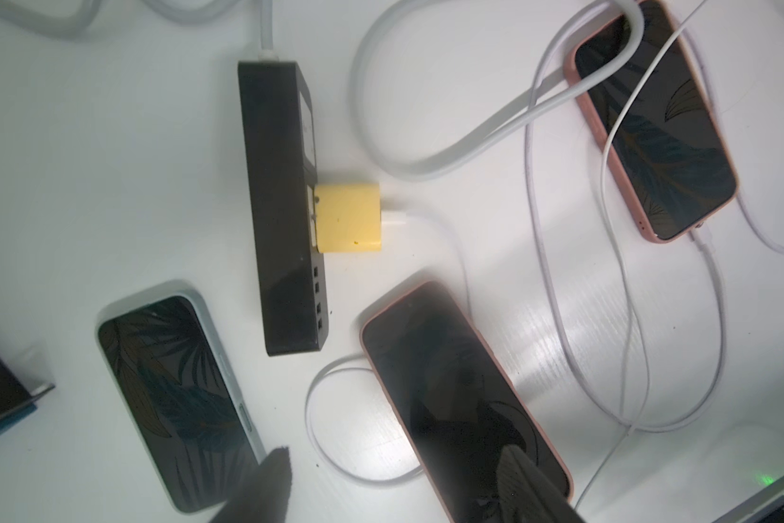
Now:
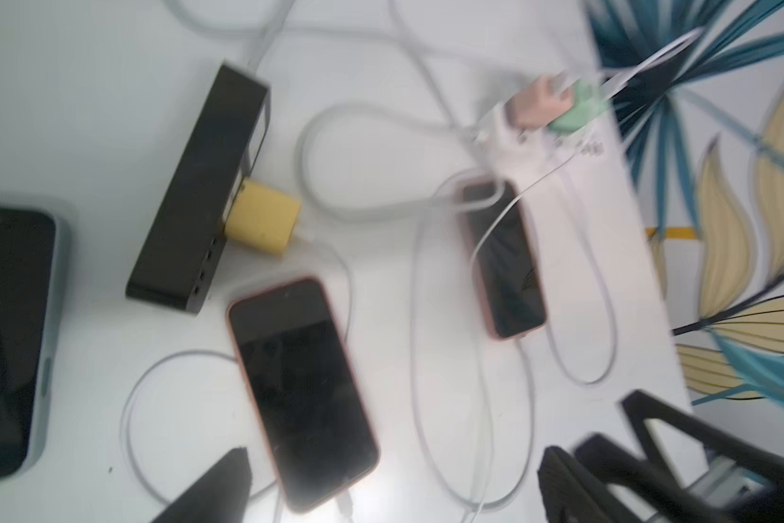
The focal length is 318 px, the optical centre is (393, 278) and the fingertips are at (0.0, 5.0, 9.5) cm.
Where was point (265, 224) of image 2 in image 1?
[353, 232]
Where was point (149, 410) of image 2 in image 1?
[323, 420]
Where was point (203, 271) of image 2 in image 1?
[318, 304]
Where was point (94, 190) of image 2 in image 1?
[199, 255]
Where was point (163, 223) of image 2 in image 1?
[267, 280]
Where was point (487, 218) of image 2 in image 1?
[621, 86]
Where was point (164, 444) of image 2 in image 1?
[344, 441]
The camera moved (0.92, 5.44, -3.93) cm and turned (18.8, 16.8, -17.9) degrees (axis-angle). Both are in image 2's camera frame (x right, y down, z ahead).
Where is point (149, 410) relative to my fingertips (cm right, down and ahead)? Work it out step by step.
Match in image 1: (323, 420)
Lens distortion: small
Corrected for the turn = (323, 420) rotated by (-18.8, -16.8, 17.9) degrees = (100, 549)
Shift in y = 549 - 410 = 139 px
Pixels from centre = 549 - 278 = 271 px
Depth = (focal length * move down - pixels from centre * move ahead) / shift = (318 * 5.44 - 271 * (-3.93)) / 139 = (1729.92 - (-1065.03)) / 139 = 2794.95 / 139 = 20.1 cm
Right of the camera ~ -15.4 cm
Down from the camera ~ 7.8 cm
Offset = (right, down, depth) - fingertips = (-15.4, 7.8, 20.1) - (0.0, 5.0, 9.5) = (-15.4, 2.8, 10.6) cm
Between the fingers? no
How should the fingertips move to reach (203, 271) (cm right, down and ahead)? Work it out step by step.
Match in image 1: (318, 304)
Lens distortion: small
Corrected for the turn = (318, 304) rotated by (-18.8, -16.8, 17.9) degrees = (175, 379)
Shift in y = 379 - 271 = 108 px
Pixels from centre = 379 - 278 = 101 px
Depth = (focal length * move down - pixels from centre * move ahead) / shift = (318 * 5.44 - 101 * (-3.93)) / 108 = (1729.92 - (-396.93)) / 108 = 2126.85 / 108 = 19.7 cm
Right of the camera = (x - centre x) * depth / focal length = (203 - 393) * 19.7 / 318 = -11.8 cm
Down from the camera = (y - centre y) * depth / focal length = (271 - 278) * 19.7 / 318 = -0.4 cm
Offset = (right, down, depth) - fingertips = (-11.8, -0.4, 19.7) - (0.0, 5.0, 9.5) = (-11.8, -5.4, 10.2) cm
Between the fingers? no
